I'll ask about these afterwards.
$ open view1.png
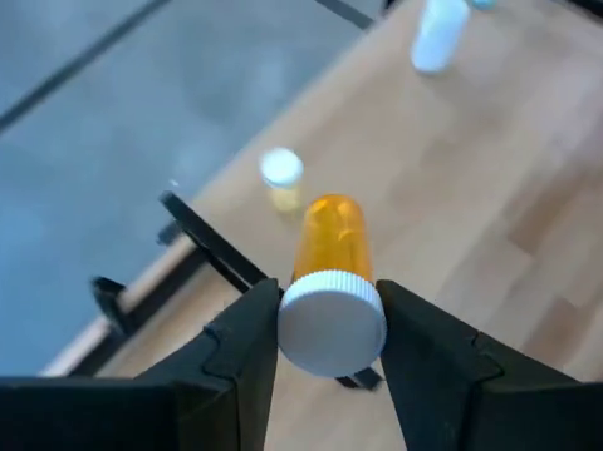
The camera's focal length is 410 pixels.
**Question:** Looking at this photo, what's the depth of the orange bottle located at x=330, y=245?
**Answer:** The camera is separated from the orange bottle located at x=330, y=245 by 4.4 inches.

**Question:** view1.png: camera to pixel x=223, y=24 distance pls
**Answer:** As far as I can tell, pixel x=223, y=24 is 67.6 inches from the camera.

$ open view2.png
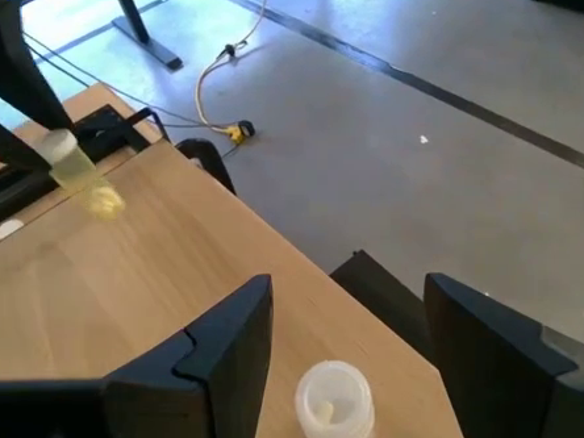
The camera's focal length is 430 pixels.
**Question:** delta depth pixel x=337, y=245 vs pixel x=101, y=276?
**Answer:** From the camera, pixel x=337, y=245 is more distant than pixel x=101, y=276 by 46.7 inches.

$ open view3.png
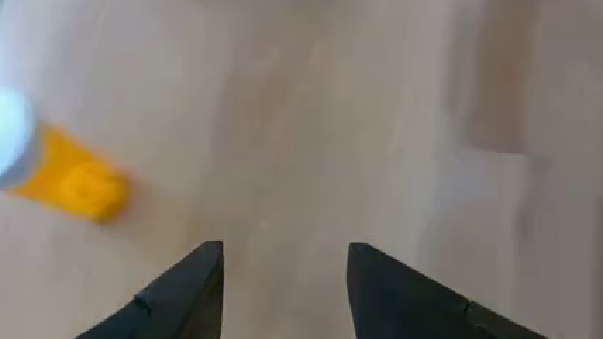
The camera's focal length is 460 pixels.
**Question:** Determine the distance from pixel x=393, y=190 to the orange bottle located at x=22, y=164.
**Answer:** A straight line from pixel x=393, y=190 to the orange bottle located at x=22, y=164 would be 4.3 inches long.

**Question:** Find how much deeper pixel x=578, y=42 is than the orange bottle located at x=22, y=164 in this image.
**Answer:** Subtracting the depth of the orange bottle located at x=22, y=164 from that of pixel x=578, y=42 gives 8.5 inches.

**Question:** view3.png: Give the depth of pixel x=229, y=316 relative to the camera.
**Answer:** From where the picture was taken, pixel x=229, y=316 is about 5.7 inches away.

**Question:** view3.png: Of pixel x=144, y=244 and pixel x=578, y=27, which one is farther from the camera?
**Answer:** Between pixel x=578, y=27 and pixel x=144, y=244, the object deeper in the scene is pixel x=578, y=27.

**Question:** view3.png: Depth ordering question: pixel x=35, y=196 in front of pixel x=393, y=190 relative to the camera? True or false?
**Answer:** True.

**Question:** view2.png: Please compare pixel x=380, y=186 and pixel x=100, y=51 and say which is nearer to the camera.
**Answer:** Out of pixel x=380, y=186 and pixel x=100, y=51, closest to the camera is pixel x=380, y=186.

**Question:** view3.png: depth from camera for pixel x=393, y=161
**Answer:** The depth at pixel x=393, y=161 is 6.1 inches.

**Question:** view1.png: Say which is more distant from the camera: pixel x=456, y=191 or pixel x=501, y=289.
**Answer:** When pixel x=456, y=191 and pixel x=501, y=289 are compared by camera distance, the farther is pixel x=501, y=289.

